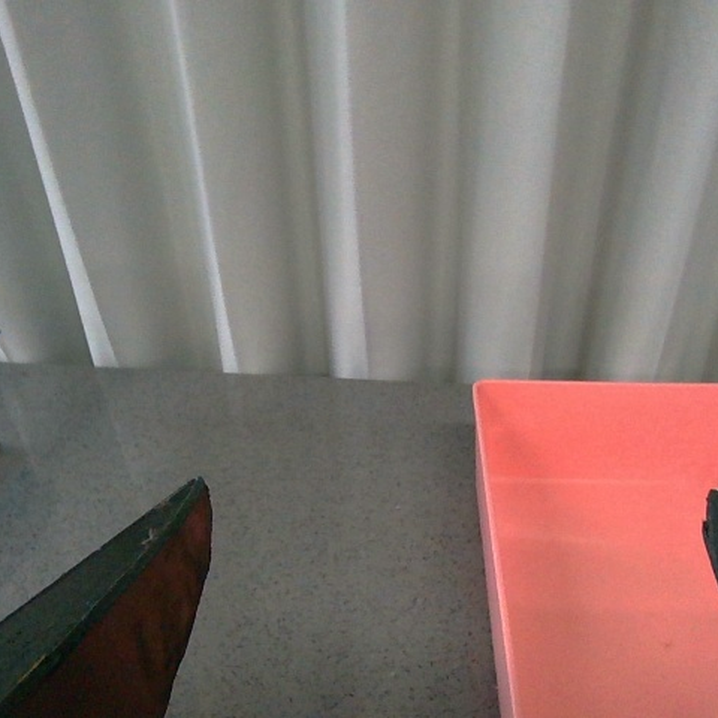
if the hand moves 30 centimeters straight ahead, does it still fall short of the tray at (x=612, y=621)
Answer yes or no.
no
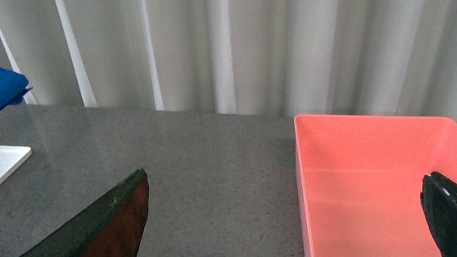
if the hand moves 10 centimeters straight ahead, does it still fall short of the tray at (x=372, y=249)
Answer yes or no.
yes
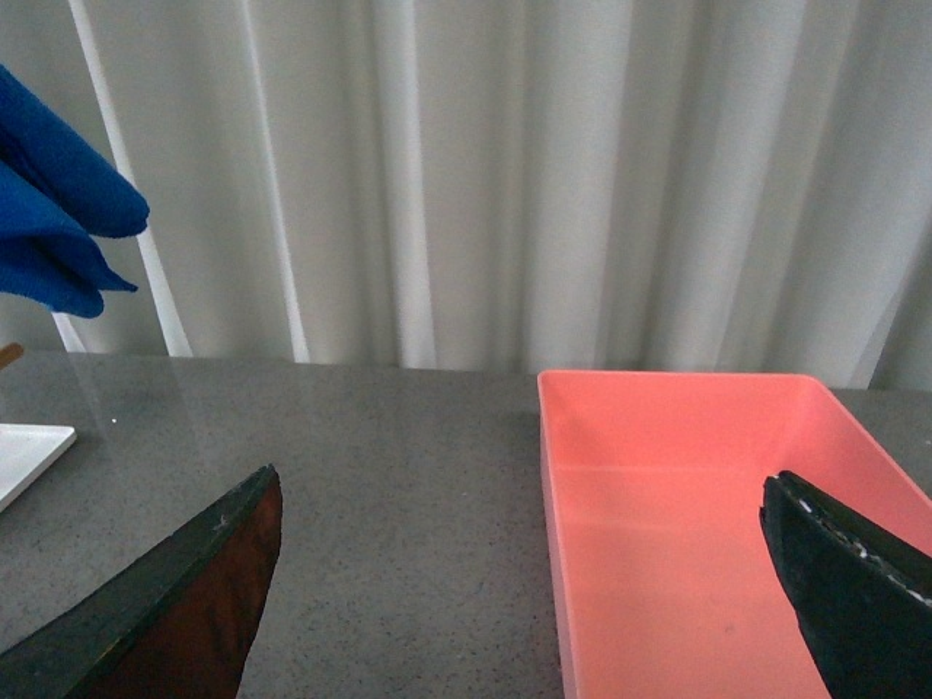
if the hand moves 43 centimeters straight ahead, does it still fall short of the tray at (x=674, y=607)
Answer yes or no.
no
